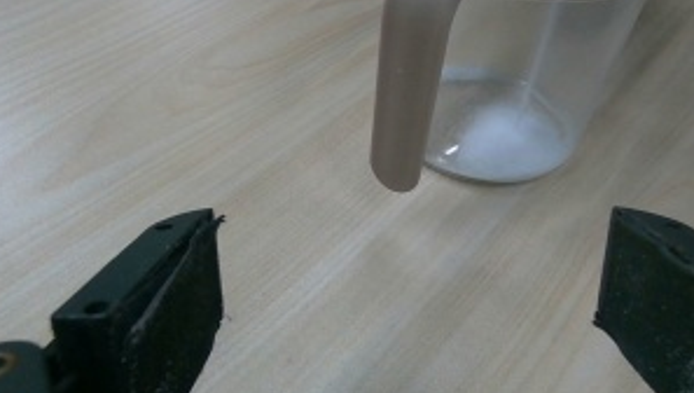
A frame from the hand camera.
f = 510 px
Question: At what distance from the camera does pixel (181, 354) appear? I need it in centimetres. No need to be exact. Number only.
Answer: 8

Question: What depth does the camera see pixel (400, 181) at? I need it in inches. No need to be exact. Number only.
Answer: 6

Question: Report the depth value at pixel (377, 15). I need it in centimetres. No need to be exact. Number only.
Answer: 27

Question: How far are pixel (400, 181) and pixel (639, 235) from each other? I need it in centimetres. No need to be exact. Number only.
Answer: 8

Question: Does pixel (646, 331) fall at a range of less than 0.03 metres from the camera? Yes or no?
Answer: No.

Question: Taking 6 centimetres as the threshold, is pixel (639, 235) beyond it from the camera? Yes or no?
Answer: Yes.

